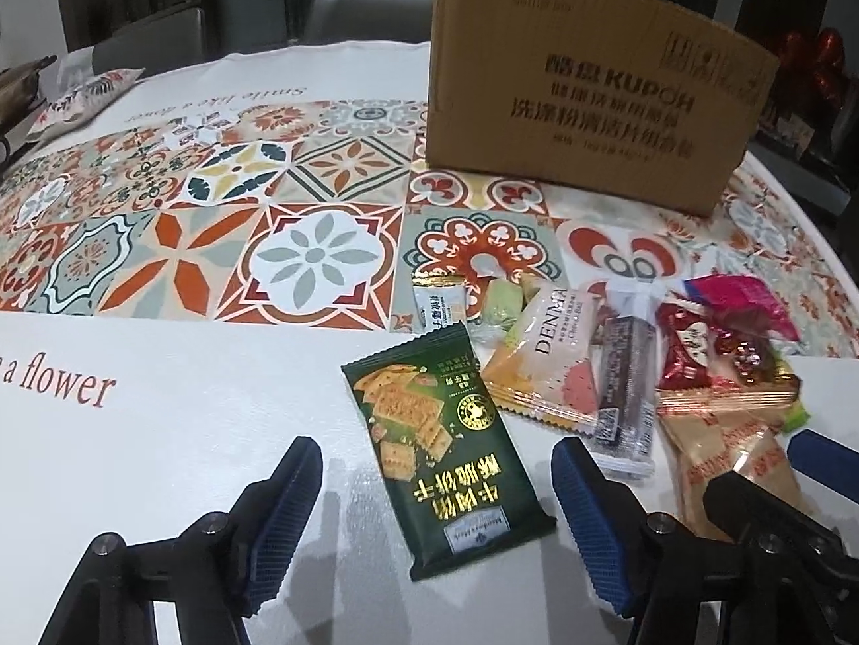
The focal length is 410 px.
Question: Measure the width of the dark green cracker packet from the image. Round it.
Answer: Approx. 5cm.

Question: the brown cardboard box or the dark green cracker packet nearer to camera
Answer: The dark green cracker packet.

